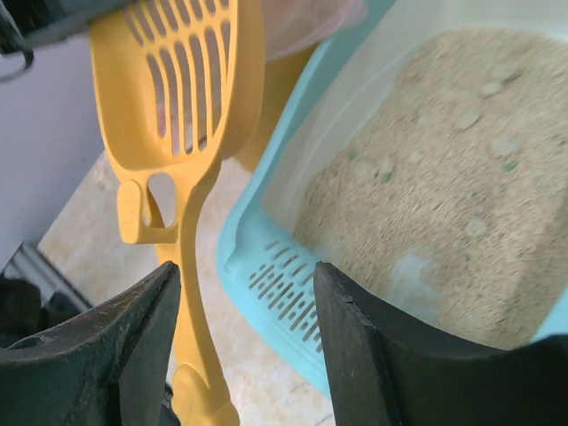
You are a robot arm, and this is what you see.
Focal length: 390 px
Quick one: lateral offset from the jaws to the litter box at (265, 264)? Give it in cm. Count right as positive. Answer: 1.0
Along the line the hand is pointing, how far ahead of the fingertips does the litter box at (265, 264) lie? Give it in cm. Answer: 11.9
